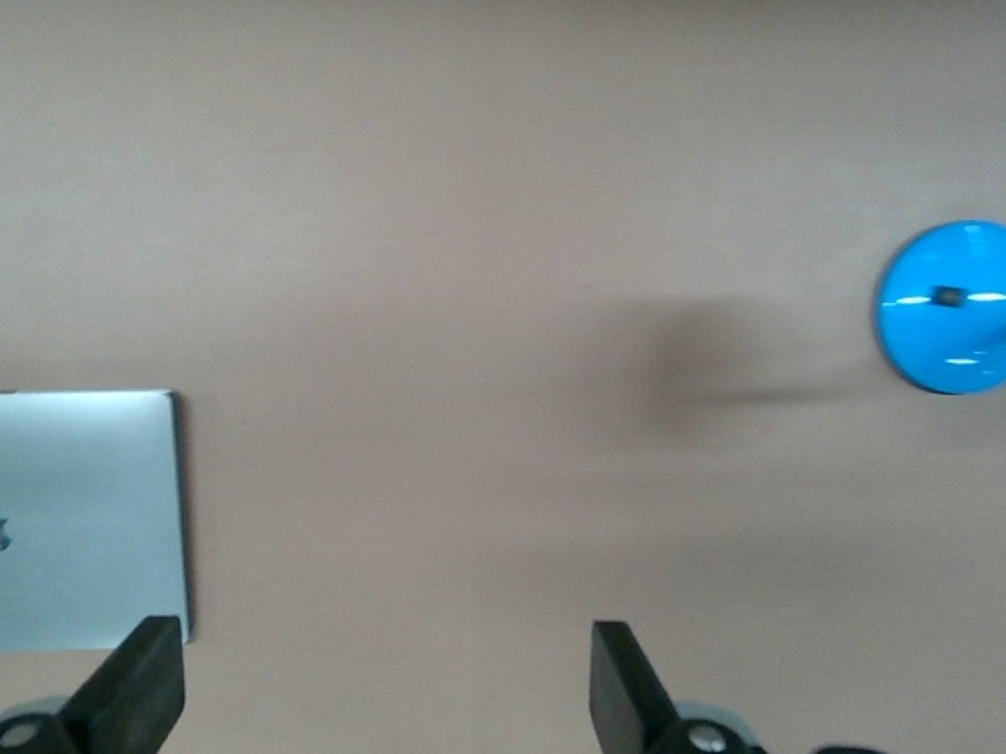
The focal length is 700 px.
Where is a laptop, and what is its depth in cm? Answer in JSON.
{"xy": [20, 514], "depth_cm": 55.1}
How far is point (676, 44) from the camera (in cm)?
53.8
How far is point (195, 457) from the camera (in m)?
0.560
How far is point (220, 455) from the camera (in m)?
0.560
